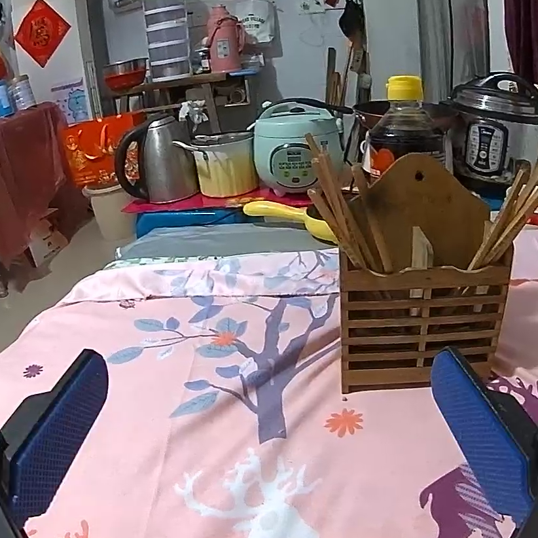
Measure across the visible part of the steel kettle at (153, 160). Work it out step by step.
Real size ≈ 21.6 cm
Edge pixels: (145, 122), (162, 203)
Size in pixels = sqrt((162 - 145)^2 + (203 - 122)^2) = 83 px
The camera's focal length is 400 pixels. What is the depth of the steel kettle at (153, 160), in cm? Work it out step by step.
Depth = focal length * real size / size in pixels = 400 * 21.6 / 83 = 104.1 cm
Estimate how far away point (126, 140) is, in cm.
95.8
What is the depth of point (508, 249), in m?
0.284
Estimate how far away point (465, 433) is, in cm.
8.7
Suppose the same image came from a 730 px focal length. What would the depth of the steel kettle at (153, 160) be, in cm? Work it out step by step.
Depth = focal length * real size / size in pixels = 730 * 21.6 / 83 = 190.0 cm
